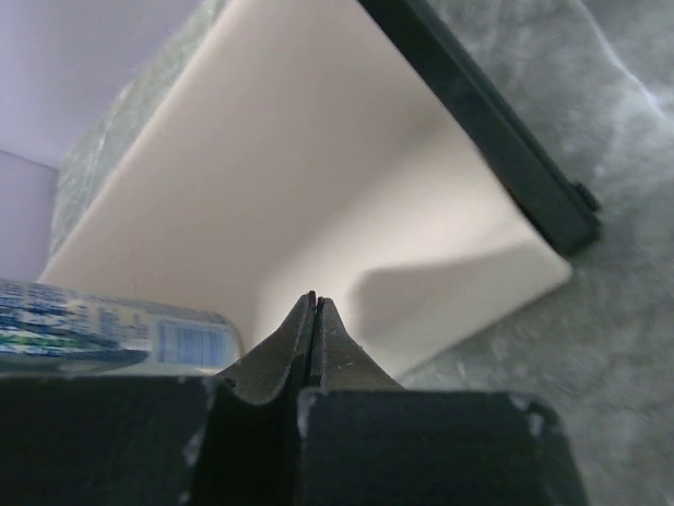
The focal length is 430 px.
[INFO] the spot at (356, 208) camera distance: 173 millimetres
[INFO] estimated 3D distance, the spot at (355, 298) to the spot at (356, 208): 37 millimetres
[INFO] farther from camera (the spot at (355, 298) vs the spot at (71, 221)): the spot at (71, 221)
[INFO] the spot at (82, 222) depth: 375 millimetres
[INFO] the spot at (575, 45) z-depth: 154 millimetres
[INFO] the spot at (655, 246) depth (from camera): 127 millimetres
